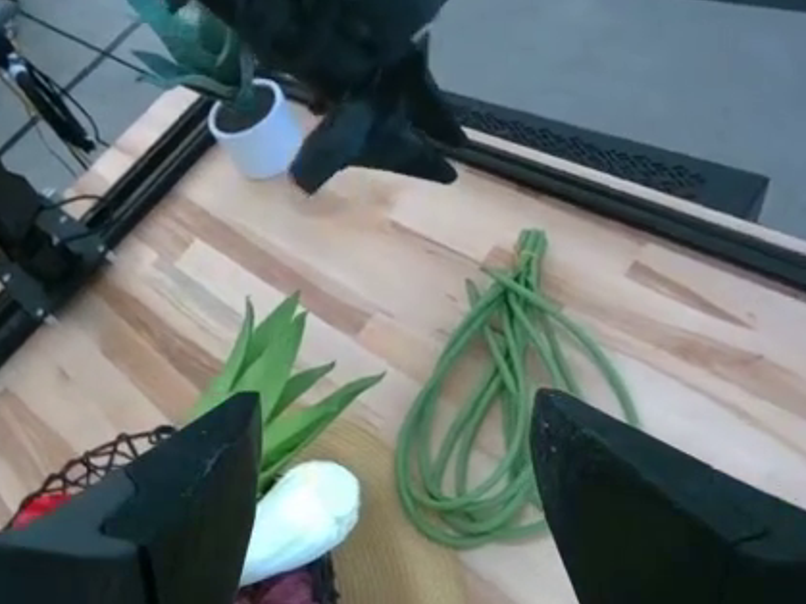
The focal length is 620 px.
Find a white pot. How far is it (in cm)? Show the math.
Pixel: (262, 147)
Endpoints: (229, 151), (291, 112)
Span in pixels = √((291 - 229)² + (151 - 112)²) = 73 px
Actual span ≈ 8.8 cm
Distance from the camera = focal length × actual span / span in pixels = 620 × 8.8 / 73 = 74.7 cm
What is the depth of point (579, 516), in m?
0.087
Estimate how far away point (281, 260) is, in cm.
69.5
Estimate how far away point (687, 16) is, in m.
1.871
